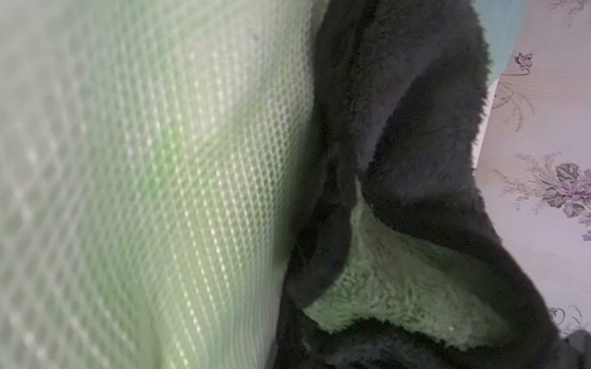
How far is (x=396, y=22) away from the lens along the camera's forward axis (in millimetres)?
139

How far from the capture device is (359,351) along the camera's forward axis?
162 millimetres

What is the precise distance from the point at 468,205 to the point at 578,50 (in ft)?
1.838

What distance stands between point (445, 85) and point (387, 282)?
60mm

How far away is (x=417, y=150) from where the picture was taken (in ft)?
0.529

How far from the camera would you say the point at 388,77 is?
0.144m

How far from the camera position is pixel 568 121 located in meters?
0.674

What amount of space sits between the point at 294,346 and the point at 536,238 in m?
0.653

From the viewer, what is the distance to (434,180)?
16.6 cm

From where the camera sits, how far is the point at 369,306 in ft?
0.511

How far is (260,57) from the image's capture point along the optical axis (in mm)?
103

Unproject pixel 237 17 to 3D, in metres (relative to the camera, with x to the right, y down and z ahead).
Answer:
(-0.011, -0.030, 0.085)

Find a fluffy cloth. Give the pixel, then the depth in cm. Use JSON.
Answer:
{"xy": [414, 173], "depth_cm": 16.4}

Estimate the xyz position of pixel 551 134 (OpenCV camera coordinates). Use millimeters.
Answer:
(311, -64, 687)
